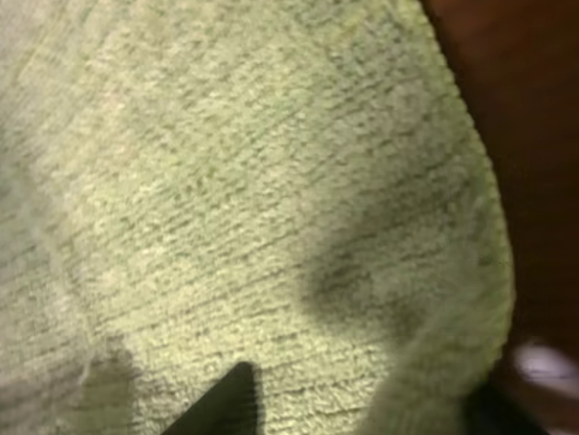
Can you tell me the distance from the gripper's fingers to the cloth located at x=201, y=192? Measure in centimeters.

5.8 cm

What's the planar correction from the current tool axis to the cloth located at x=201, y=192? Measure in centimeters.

left by 3.6 cm / up by 3.3 cm

